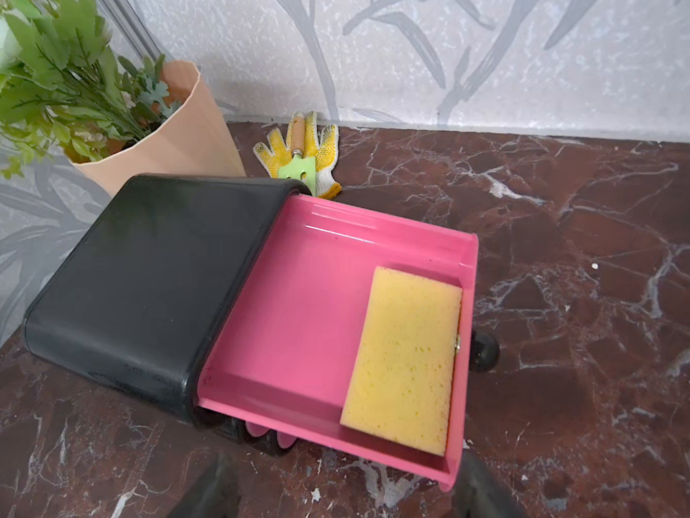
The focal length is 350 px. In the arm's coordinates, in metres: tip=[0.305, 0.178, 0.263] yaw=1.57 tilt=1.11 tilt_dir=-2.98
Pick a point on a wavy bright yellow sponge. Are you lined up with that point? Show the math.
Wavy bright yellow sponge: at (397, 403)
Going straight down, the gripper lands at: (432, 516)
Gap right in the image: about -0.006 m
Gap up in the image: about 0.055 m
Image right, in the arm's axes = (cos(yaw), sin(yaw)) = (cos(1.57), sin(1.57)) = (0.001, 1.000)
Image up, in the arm's axes = (-sin(yaw), cos(yaw)) = (-1.000, 0.001)
Move = gap right * image right + gap up * image up = -0.006 * (0.001, 1.000) + 0.055 * (-1.000, 0.001) = (-0.055, -0.006) m
Goal = tip + move = (0.305, 0.178) + (-0.055, -0.006) = (0.250, 0.172) m
Length of the move = sqrt((-0.055)^2 + (-0.006)^2) = 0.055 m
Lined up (within 0.02 m)? 0.055 >= 0.02, so no
